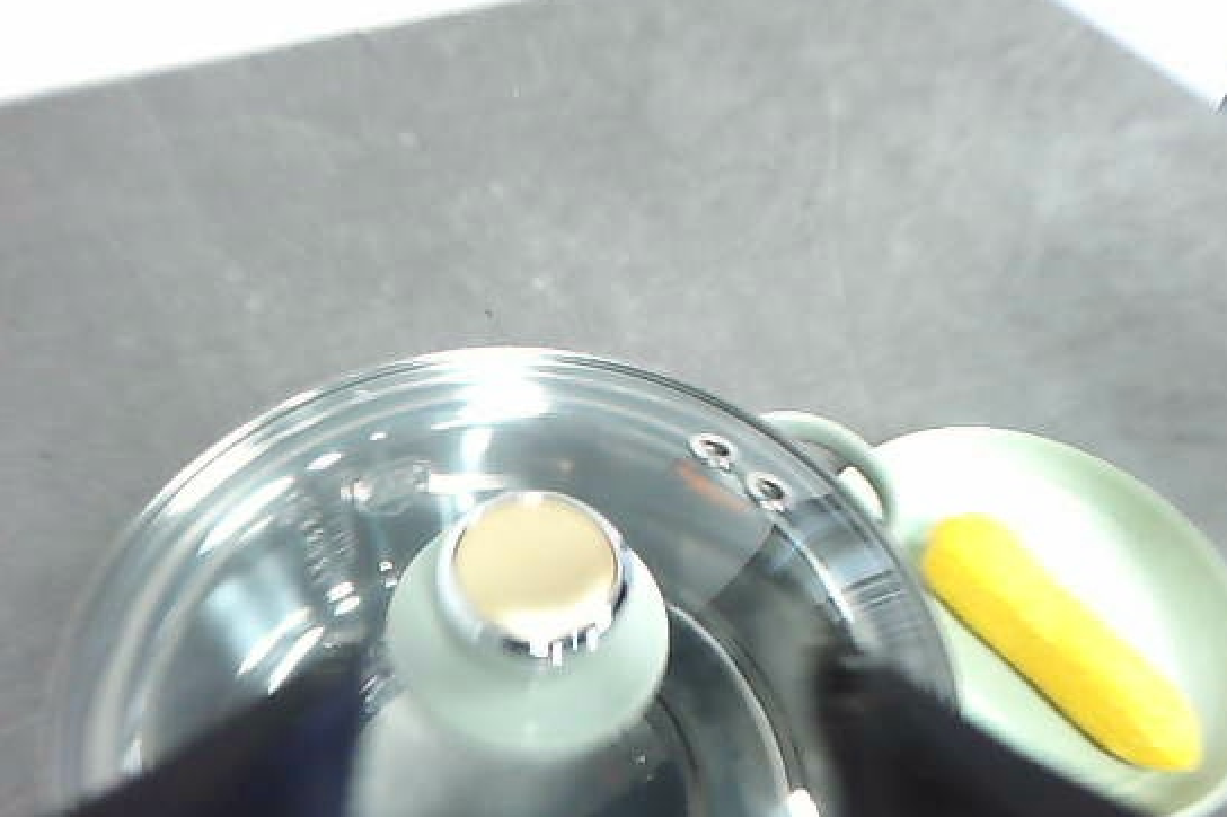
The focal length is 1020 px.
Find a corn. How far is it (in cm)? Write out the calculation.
Position in the image: (977, 569)
Opposite edges: (1033, 682), (1094, 616)
Apparent size = √((1094 - 1033)² + (682 - 616)²) = 90 px
Physical size ≈ 3.7 cm
Depth = focal length × physical size / apparent size = 1020 × 3.7 / 90 = 41.9 cm
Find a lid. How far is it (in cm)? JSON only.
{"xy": [583, 576], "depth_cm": 23.3}
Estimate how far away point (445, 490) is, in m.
0.353
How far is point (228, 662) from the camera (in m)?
0.315
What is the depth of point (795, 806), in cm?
33.8
